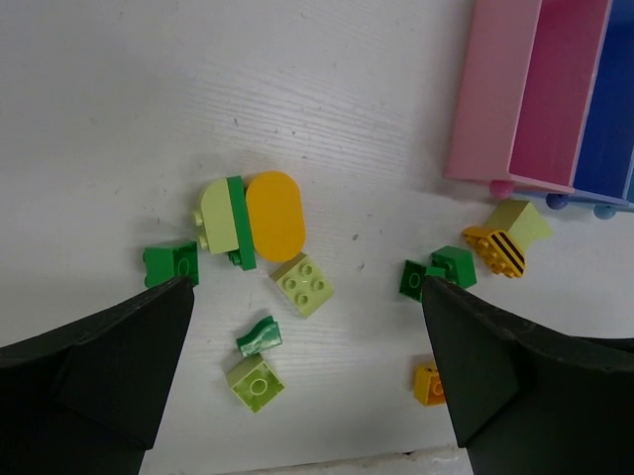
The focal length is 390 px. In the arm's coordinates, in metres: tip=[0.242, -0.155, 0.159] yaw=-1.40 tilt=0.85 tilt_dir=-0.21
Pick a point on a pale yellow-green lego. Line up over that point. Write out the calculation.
Pale yellow-green lego: at (214, 215)
Going straight down, the gripper lands at: (241, 248)
Offset right in the image: about -0.016 m
Offset up in the image: about 0.022 m
Image right, in the arm's axes = (cos(yaw), sin(yaw)) = (cos(-1.40), sin(-1.40)) = (0.170, -0.985)
Image up, in the arm's axes = (-sin(yaw), cos(yaw)) = (0.985, 0.170)
Move = offset right * image right + offset up * image up = -0.016 * (0.170, -0.985) + 0.022 * (0.985, 0.170) = (0.019, 0.019) m
Target = tip + move = (0.242, -0.155) + (0.019, 0.019) = (0.261, -0.136) m
Distance to move = sqrt(0.019^2 + 0.019^2) = 0.027 m
Lined up before the move (within 0.02 m)? 0.027 >= 0.02, so no
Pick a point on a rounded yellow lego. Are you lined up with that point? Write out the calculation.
Rounded yellow lego: at (273, 198)
Going straight down, the gripper lands at: (241, 248)
Offset right in the image: about 0.023 m
Offset up in the image: about 0.033 m
Image right, in the arm's axes = (cos(yaw), sin(yaw)) = (cos(-1.40), sin(-1.40)) = (0.170, -0.985)
Image up, in the arm's axes = (-sin(yaw), cos(yaw)) = (0.985, 0.170)
Move = offset right * image right + offset up * image up = 0.023 * (0.170, -0.985) + 0.033 * (0.985, 0.170) = (0.036, -0.017) m
Target = tip + move = (0.242, -0.155) + (0.036, -0.017) = (0.278, -0.172) m
Distance to move = sqrt(0.036^2 + (-0.017)^2) = 0.040 m
Lined up (within 0.02 m)? 0.040 >= 0.02, so no
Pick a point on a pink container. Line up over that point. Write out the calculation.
Pink container: at (542, 47)
Going straight down, the gripper lands at: (241, 248)
Offset right in the image: about 0.278 m
Offset up in the image: about 0.166 m
Image right, in the arm's axes = (cos(yaw), sin(yaw)) = (cos(-1.40), sin(-1.40)) = (0.170, -0.985)
Image up, in the arm's axes = (-sin(yaw), cos(yaw)) = (0.985, 0.170)
Move = offset right * image right + offset up * image up = 0.278 * (0.170, -0.985) + 0.166 * (0.985, 0.170) = (0.211, -0.246) m
Target = tip + move = (0.242, -0.155) + (0.211, -0.246) = (0.453, -0.401) m
Distance to move = sqrt(0.211^2 + (-0.246)^2) = 0.324 m
Lined up before the move (within 0.02 m)? 0.324 >= 0.02, so no
